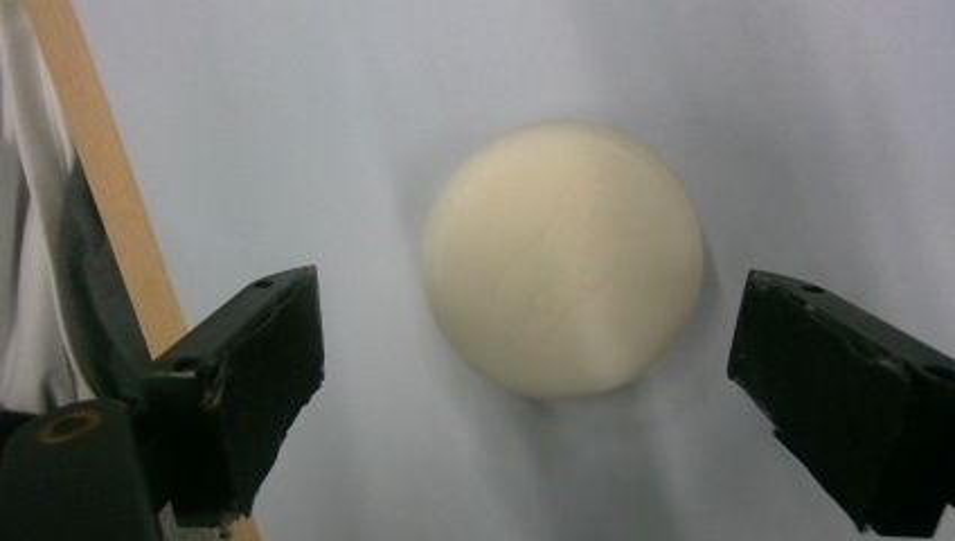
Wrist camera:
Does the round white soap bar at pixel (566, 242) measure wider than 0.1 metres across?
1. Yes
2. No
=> 2.
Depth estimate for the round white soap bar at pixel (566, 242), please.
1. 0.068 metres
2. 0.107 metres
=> 2.
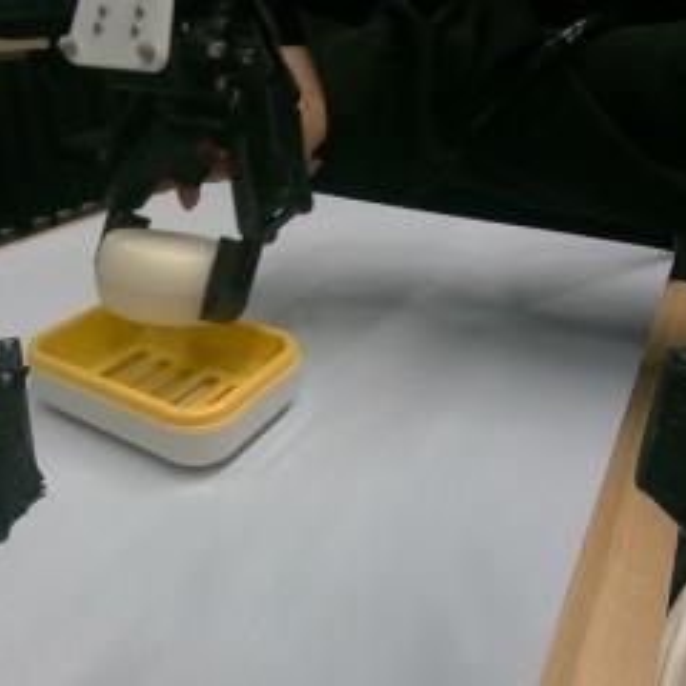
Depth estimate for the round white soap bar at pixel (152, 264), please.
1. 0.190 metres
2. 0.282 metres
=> 2.
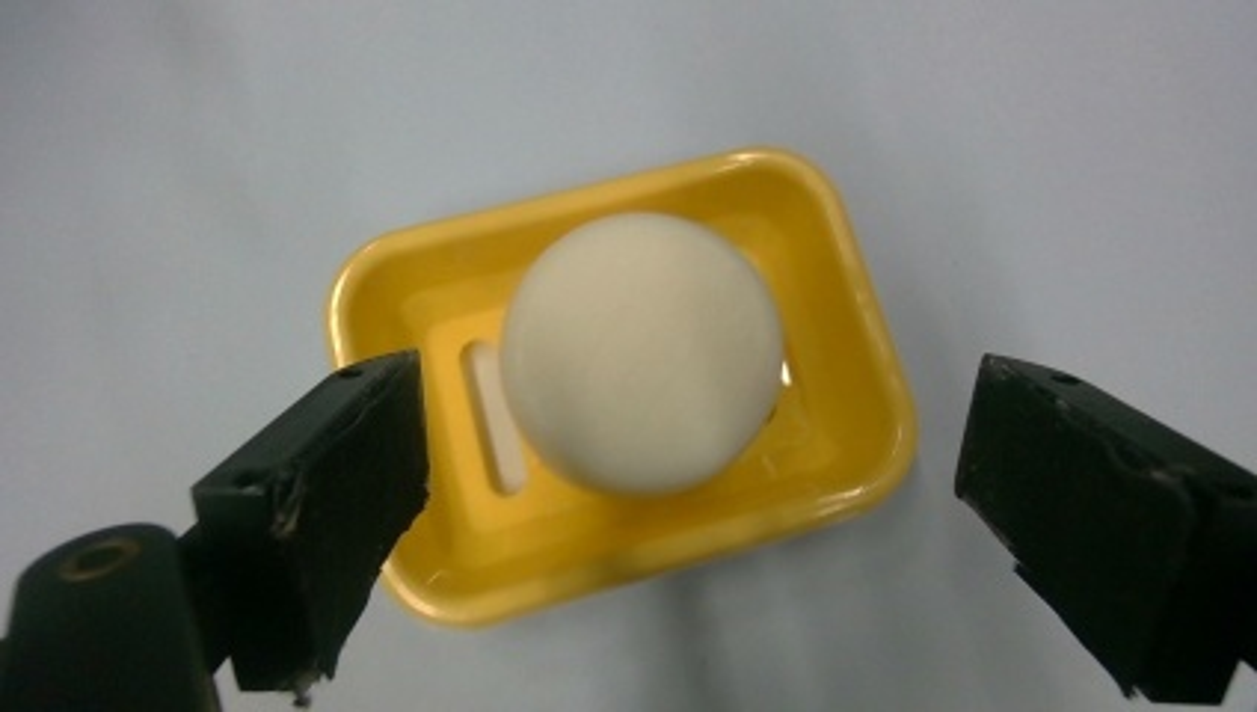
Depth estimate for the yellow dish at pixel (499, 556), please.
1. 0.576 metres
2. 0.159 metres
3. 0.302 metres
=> 2.
